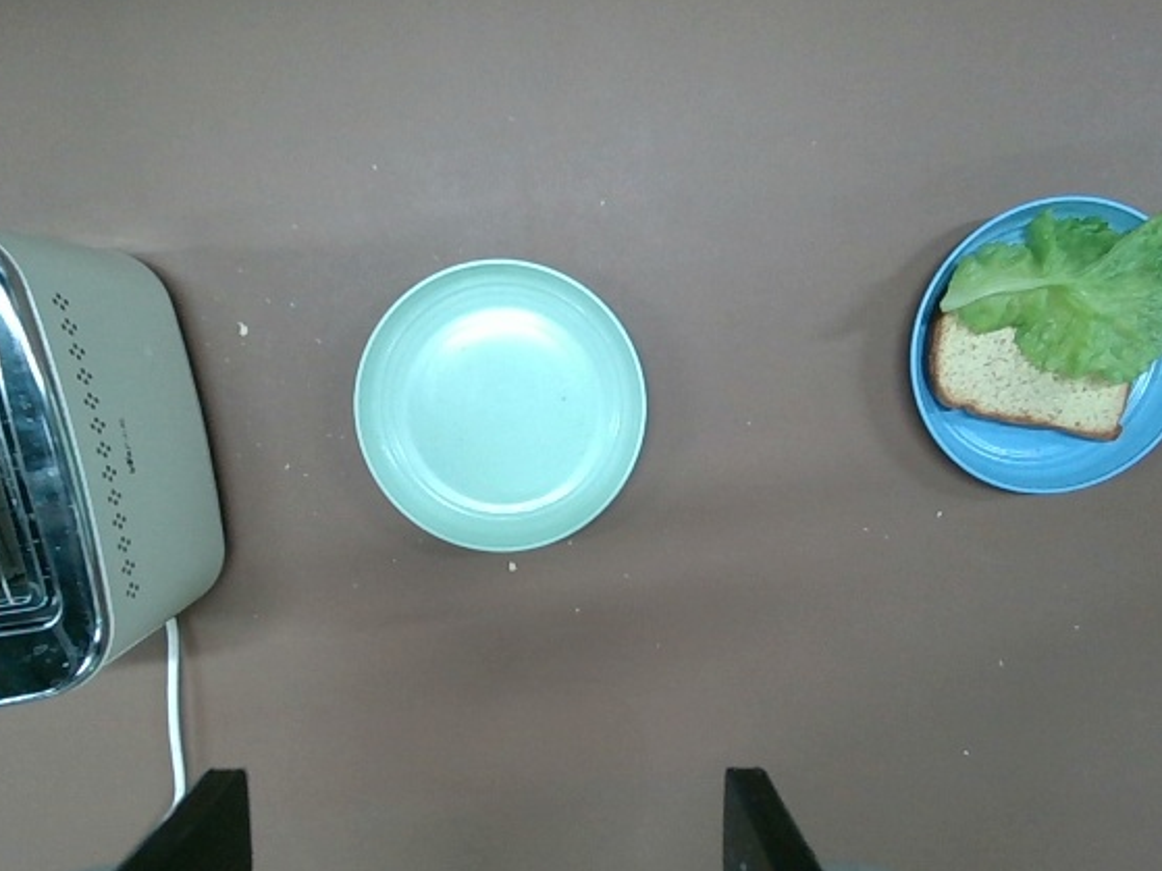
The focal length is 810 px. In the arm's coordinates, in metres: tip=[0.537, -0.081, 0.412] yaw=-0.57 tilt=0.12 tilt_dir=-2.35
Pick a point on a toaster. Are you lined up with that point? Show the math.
Toaster: pixel (32, 387)
Spot straight below the gripper: (540, 450)
Gap right in the picture ~ -0.242 m
Gap up in the picture ~ 0.065 m
Picture right, in the arm's axes = (cos(yaw), sin(yaw)) = (cos(-0.57), sin(-0.57)) = (0.842, -0.540)
Picture up, in the arm's axes = (-sin(yaw), cos(yaw)) = (0.540, 0.842)
Move = gap right * picture right + gap up * picture up = -0.242 * (0.842, -0.540) + 0.065 * (0.540, 0.842) = (-0.169, 0.185) m
Goal = tip + move = (0.537, -0.081) + (-0.169, 0.185) = (0.368, 0.104) m
Distance to move = sqrt((-0.169)**2 + 0.185**2) = 0.251 m
Lined up (within 0.02 m)? 0.251 >= 0.02, so no
